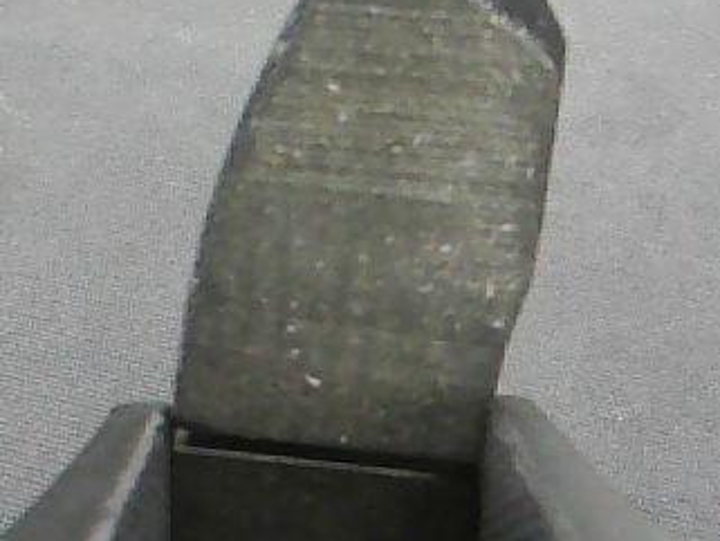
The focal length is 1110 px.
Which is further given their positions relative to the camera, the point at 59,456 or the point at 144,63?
the point at 144,63

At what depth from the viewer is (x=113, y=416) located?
12.3cm

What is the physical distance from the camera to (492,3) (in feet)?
0.370

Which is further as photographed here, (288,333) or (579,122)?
(579,122)

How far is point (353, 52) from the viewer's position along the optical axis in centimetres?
11.1

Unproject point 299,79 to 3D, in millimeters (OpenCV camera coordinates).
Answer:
(-6, -19, 112)

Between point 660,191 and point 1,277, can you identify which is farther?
point 660,191

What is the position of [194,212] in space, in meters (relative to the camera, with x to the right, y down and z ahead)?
(-0.075, -0.026, 0.496)

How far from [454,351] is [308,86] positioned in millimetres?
32

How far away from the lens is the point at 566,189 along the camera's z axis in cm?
50.9

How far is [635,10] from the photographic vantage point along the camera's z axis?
60.8 centimetres

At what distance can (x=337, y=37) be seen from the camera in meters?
0.111

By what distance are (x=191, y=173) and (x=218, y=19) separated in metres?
0.127

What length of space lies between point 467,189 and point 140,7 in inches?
20.72

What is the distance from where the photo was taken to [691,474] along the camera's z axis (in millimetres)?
410

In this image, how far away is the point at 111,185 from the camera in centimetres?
50.8

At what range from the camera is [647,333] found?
1.488ft

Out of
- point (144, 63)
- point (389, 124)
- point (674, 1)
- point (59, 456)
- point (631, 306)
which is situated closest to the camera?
point (389, 124)

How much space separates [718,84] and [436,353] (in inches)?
19.20

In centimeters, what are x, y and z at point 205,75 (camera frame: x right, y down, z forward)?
(-8.0, -10.1, 56.6)

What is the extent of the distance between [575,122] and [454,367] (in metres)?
0.439

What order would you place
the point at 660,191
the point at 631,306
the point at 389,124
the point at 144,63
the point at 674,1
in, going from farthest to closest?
the point at 674,1, the point at 144,63, the point at 660,191, the point at 631,306, the point at 389,124
